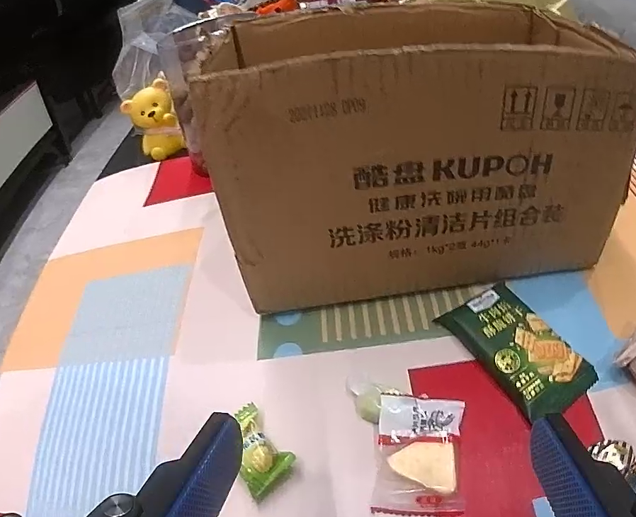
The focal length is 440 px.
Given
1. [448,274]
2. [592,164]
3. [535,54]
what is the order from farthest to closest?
[448,274] → [592,164] → [535,54]

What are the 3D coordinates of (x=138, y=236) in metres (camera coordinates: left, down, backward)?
(0.161, -0.022, -0.366)

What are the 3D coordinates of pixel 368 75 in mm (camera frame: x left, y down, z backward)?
(-19, -76, -169)

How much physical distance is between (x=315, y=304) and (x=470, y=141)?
132 mm

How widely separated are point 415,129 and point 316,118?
4.4 centimetres

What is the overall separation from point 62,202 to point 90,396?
1349 mm

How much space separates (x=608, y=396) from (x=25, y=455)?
36.5 cm

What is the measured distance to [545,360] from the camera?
0.206 metres

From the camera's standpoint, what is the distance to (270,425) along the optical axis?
0.718 ft

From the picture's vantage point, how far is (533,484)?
6.67 inches

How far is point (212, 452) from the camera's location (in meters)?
0.095

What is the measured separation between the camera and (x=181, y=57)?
0.380 meters

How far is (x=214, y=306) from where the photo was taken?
28.9 centimetres

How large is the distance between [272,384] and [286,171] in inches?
4.63

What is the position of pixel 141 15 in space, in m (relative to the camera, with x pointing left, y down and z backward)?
(0.240, -0.316, -0.471)

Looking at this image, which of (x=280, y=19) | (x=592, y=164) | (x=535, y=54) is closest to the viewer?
(x=535, y=54)

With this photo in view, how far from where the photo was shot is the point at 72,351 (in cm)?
28.1

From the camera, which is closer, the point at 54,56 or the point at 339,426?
the point at 339,426

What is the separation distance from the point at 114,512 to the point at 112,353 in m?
0.228

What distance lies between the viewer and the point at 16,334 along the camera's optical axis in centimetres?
30.6

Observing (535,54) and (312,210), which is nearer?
(535,54)

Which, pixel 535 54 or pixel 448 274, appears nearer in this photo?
pixel 535 54

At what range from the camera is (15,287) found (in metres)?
1.047
